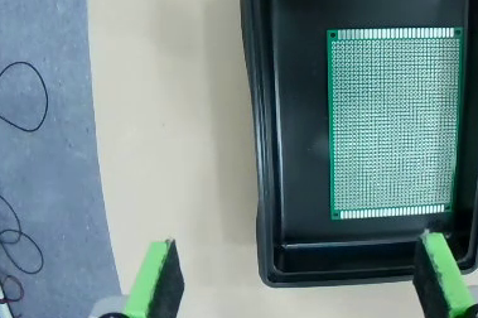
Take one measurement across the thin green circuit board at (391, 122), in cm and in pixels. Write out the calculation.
Real size ≈ 7.9 cm
Endpoints: (330, 124), (458, 121)
Apparent size = √((458 − 330)² + (124 − 121)²) = 128 px
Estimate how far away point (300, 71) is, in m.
0.26
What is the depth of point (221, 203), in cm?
27.9
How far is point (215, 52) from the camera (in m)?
0.25
